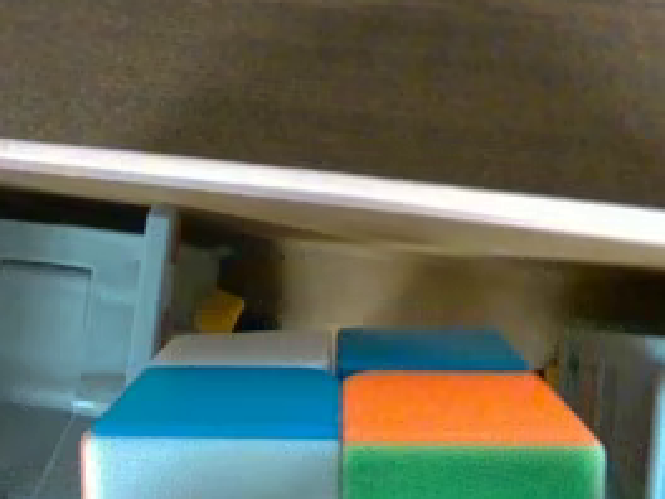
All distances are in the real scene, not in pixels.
Please determine how far apart pixel 643,356 and pixel 394,374 are. Reply in plain English.
Answer: Somewhere around 0.045 metres.
What's farther from the viewpoint: pixel 149,64 or pixel 643,356? Reply in plain English.
Answer: Pixel 149,64 is more distant.
how far apart pixel 157,114 and pixel 638,245
Reply in plain English.
Answer: Best guess: 0.142 metres.
